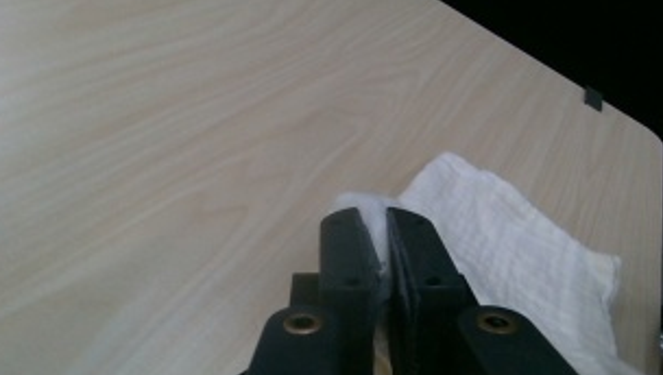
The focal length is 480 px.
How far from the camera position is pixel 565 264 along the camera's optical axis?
11.18 inches

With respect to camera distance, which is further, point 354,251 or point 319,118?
point 319,118

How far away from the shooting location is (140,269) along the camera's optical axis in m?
0.202

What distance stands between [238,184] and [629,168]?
36.8cm

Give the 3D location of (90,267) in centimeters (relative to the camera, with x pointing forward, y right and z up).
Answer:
(19.4, -10.1, -3.3)

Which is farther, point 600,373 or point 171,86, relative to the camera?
point 171,86

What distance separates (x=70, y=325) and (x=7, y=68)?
0.534ft

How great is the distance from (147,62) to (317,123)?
0.374 ft

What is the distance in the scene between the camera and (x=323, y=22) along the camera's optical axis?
1.398 ft

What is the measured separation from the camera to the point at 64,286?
18.5cm

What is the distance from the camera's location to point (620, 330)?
278mm

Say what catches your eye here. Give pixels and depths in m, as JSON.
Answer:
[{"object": "cloth", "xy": [507, 251], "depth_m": 0.279}]

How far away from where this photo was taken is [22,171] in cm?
21.6

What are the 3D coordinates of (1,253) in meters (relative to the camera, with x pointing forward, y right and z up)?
(0.186, -0.132, -0.027)

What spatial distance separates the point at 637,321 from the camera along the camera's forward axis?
28.9cm

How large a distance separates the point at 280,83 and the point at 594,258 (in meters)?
0.236

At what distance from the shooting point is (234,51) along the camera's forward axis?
1.136 feet

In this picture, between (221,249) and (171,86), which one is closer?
(221,249)
